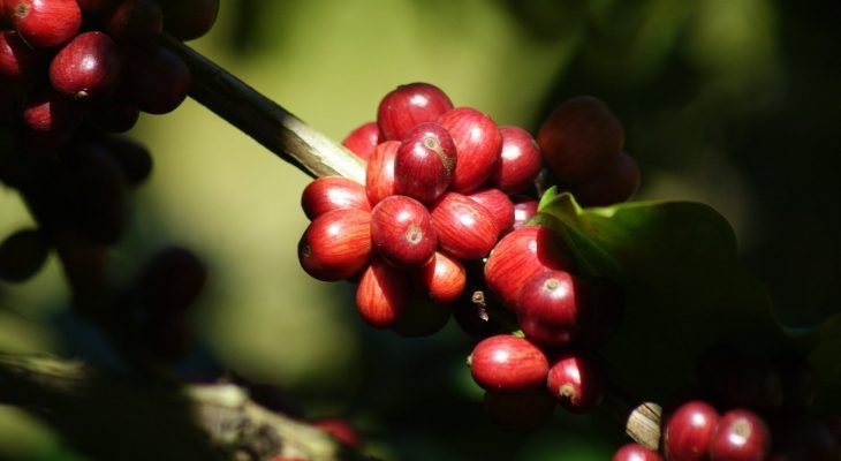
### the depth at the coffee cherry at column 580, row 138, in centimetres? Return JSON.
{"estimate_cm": 30.0}

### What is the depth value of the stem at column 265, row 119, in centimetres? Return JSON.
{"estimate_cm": 28.1}

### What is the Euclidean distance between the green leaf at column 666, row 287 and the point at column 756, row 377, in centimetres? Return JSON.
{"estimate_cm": 2.2}

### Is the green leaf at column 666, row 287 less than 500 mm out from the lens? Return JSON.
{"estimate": true}

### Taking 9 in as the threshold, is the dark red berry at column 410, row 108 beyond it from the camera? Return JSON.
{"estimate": true}

